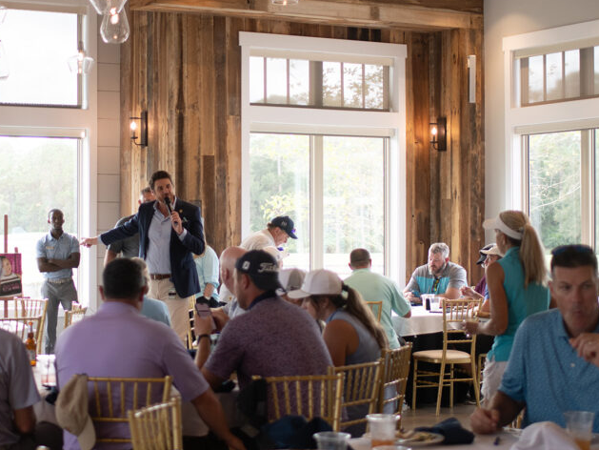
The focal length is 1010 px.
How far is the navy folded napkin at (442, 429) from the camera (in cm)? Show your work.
Edge pixels: (414, 429), (474, 438)
True size ≈ 18.3 cm
Size in pixels = sqrt((474 - 414)^2 + (438 - 429)^2) = 61 px
Distance from the camera = focal length * true size / size in pixels = 1010 * 18.3 / 61 = 303.0 cm
